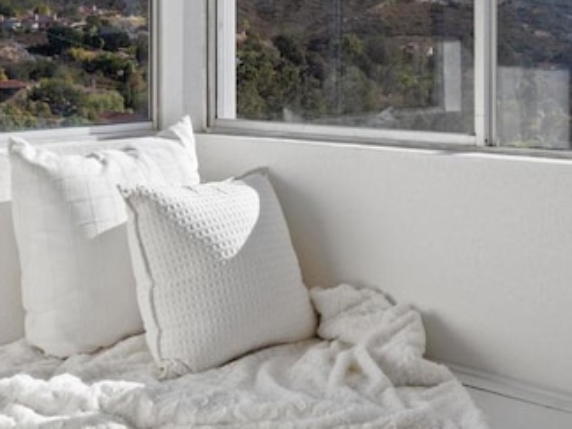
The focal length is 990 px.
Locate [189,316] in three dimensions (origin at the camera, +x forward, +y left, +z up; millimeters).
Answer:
(2220, 214, -227)

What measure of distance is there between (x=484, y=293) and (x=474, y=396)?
24 cm

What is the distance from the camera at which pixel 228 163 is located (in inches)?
108

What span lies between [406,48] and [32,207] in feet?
3.25

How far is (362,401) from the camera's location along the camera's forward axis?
1996mm

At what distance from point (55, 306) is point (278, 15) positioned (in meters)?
1.03

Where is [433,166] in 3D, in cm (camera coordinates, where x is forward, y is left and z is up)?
(229, -34, 11)

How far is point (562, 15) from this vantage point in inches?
85.5

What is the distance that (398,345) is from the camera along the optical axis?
2.20 m

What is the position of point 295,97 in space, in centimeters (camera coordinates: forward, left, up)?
(276, -3, 33)

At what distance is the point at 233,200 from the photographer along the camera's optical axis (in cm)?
238

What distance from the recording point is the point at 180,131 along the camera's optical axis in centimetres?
271

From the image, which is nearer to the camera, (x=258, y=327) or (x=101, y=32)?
(x=258, y=327)

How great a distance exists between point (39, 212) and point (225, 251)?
439 mm

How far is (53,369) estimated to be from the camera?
2.23m

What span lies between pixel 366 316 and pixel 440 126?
502mm

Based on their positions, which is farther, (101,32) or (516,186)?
(101,32)

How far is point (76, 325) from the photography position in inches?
91.2

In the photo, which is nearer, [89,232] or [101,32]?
[89,232]

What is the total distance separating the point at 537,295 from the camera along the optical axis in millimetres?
2149

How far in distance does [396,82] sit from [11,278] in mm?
1082
